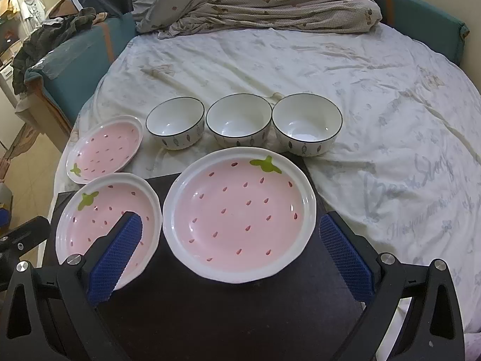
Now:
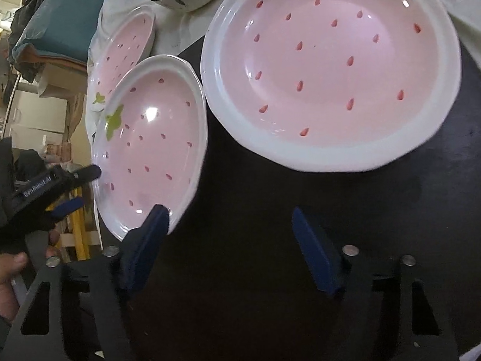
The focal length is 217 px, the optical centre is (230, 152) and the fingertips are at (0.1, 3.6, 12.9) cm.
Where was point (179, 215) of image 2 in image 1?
[129, 282]
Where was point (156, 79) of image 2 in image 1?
[130, 190]
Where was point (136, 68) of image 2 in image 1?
[118, 175]
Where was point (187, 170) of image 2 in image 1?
[136, 258]
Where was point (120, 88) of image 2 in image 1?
[101, 181]
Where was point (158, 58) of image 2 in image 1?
[137, 179]
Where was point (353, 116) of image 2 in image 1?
[238, 258]
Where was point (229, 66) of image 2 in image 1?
[180, 210]
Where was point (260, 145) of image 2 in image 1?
[185, 260]
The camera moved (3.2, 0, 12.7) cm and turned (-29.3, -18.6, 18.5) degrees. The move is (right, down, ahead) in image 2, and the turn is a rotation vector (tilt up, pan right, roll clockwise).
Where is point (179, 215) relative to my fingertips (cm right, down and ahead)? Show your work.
Same point in image 1: (129, 282)
Lens distortion: too large to triangulate
Depth ≈ 15.1 cm
Right of the camera ≈ -3.8 cm
Down from the camera ≈ 4.6 cm
Offset = (right, down, depth) − fingertips = (-3.8, 4.6, 15.1) − (0.1, 3.6, 12.9) = (-3.9, 1.0, 2.2) cm
Between the fingers? no
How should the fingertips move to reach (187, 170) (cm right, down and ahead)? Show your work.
Same point in image 1: (136, 258)
Lens distortion: too large to triangulate
Depth ≈ 18.7 cm
Right of the camera = (x − centre x) × depth ÷ focal length = (187 − 230) × 18.7 ÷ 217 = -3.7 cm
Down from the camera = (y − centre y) × depth ÷ focal length = (170 − 152) × 18.7 ÷ 217 = 1.6 cm
Offset = (right, down, depth) − fingertips = (-3.7, 1.6, 18.7) − (0.1, 3.6, 12.9) = (-3.8, -2.0, 5.8) cm
Between the fingers? no
